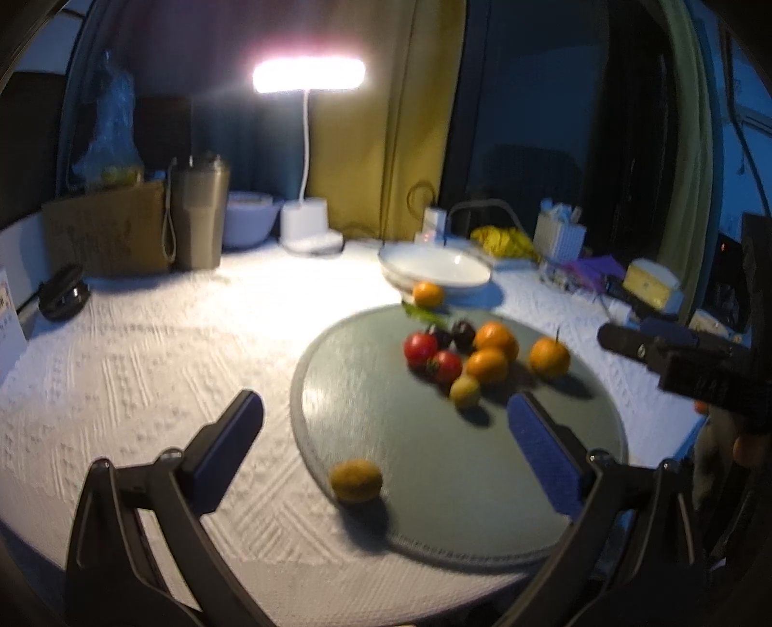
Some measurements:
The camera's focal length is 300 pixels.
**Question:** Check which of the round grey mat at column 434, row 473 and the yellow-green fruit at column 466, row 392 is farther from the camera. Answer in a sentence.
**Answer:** Of the round grey mat at column 434, row 473 and the yellow-green fruit at column 466, row 392, the more remote from the camera is the yellow-green fruit.

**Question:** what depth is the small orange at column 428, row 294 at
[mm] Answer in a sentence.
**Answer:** The small orange at column 428, row 294 sits 348 mm from the camera.

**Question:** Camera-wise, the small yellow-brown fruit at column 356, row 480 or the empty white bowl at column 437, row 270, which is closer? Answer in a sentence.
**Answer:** Looking at the small yellow-brown fruit at column 356, row 480 and the empty white bowl at column 437, row 270, the camera sits closer to the small yellow-brown fruit.

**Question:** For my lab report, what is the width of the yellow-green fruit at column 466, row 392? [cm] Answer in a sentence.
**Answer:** The width of the yellow-green fruit at column 466, row 392 is 2.4 cm.

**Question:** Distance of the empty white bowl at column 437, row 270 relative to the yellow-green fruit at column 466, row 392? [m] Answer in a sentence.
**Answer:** distance from the yellow-green fruit at column 466, row 392 to the empty white bowl at column 437, row 270 is roughly 0.296 m

